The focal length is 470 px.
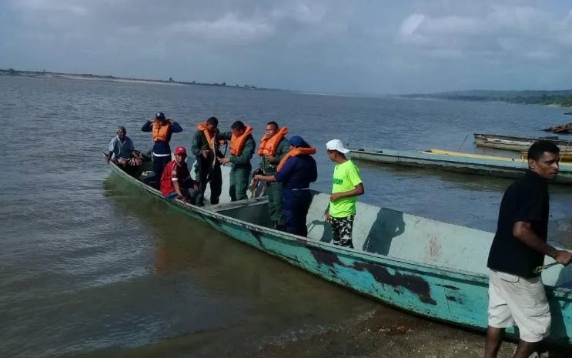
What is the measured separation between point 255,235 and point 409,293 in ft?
8.85

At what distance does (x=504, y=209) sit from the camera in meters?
3.66

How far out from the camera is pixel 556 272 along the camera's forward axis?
5297mm

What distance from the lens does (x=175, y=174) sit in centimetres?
861

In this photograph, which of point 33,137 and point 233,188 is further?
point 33,137

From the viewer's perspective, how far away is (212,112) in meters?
47.1

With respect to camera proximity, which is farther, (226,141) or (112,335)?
(226,141)

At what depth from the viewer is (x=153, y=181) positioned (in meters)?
10.8

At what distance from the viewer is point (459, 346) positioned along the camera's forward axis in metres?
4.93

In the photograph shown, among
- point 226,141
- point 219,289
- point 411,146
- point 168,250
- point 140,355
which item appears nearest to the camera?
point 140,355

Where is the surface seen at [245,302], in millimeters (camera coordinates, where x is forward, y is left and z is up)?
(6215, 538, -1625)

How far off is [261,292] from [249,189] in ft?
12.1

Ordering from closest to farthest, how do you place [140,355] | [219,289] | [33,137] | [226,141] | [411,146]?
[140,355] < [219,289] < [226,141] < [33,137] < [411,146]

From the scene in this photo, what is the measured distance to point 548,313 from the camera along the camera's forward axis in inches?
148

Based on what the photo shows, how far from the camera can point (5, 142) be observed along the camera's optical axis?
1784 cm

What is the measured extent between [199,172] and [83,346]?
471 cm

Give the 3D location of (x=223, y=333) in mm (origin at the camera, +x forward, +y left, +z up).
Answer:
(5395, 714, -1771)

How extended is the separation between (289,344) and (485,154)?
2166cm

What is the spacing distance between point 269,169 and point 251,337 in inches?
133

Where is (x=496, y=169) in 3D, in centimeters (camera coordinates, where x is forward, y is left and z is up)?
(1599, -716, 31)

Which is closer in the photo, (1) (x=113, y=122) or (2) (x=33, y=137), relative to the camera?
(2) (x=33, y=137)

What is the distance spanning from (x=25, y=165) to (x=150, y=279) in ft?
31.8

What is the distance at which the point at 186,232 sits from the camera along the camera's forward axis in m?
9.03
